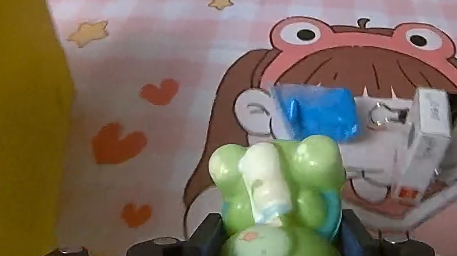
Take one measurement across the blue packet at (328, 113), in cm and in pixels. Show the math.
Actual span ≈ 4.4 cm
Edges: (278, 111), (357, 115)
Span in the image = √((357 − 278)² + (115 − 111)²) = 79 px
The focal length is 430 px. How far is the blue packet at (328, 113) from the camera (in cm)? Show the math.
Distance from the camera = focal length × actual span / span in the image = 430 × 4.4 / 79 = 23.9 cm
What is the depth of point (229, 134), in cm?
25.2
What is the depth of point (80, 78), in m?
0.284
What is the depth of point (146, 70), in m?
0.290
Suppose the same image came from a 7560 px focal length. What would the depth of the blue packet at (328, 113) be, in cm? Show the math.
Distance from the camera = focal length × actual span / span in the image = 7560 × 4.4 / 79 = 421.1 cm
